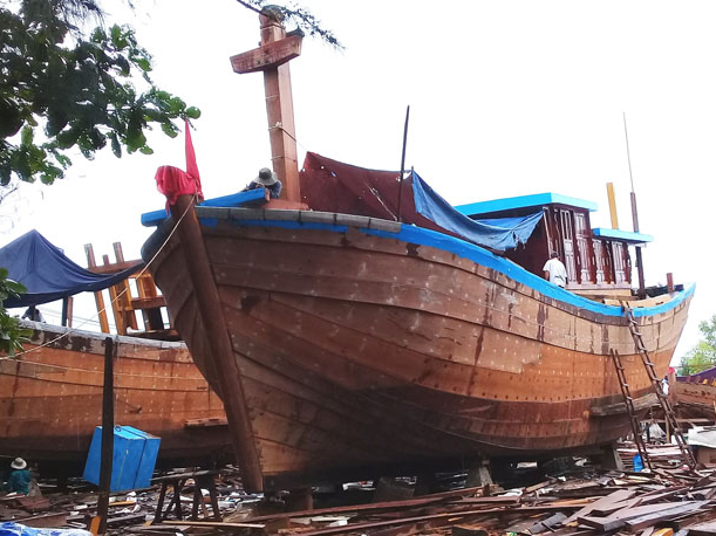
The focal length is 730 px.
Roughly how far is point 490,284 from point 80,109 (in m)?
4.52

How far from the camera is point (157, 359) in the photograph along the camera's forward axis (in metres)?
9.42

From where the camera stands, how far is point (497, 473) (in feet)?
30.4

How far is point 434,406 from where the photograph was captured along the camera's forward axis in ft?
21.0

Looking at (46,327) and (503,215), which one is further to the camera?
(503,215)

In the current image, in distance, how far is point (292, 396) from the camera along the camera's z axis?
5961 millimetres

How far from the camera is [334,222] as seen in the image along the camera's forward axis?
18.5 ft

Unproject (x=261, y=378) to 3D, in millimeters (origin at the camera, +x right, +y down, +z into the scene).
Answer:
(-767, 884, 5853)

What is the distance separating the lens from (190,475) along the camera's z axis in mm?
6403

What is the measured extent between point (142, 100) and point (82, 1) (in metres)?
0.47

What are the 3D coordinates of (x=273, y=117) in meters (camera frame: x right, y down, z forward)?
(-0.76, -1.35, 6.58)

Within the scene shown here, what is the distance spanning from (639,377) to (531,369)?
4.01 meters

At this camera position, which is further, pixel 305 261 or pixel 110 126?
pixel 305 261

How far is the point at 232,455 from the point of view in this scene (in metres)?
10.7

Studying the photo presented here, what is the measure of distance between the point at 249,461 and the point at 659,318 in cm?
775

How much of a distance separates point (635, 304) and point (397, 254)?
6.04 metres

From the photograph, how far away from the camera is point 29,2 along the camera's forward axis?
8.75 ft

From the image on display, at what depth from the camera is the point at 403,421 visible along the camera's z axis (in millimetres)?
6374

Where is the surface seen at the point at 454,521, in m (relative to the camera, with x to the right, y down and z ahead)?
(0.69, 1.83, 5.29)

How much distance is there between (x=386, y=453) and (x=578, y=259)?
4.98m

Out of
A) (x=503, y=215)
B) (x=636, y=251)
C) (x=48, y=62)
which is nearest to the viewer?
(x=48, y=62)

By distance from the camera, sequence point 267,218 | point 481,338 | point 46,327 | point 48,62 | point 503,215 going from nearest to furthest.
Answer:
1. point 48,62
2. point 267,218
3. point 481,338
4. point 46,327
5. point 503,215

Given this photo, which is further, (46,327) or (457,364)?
(46,327)
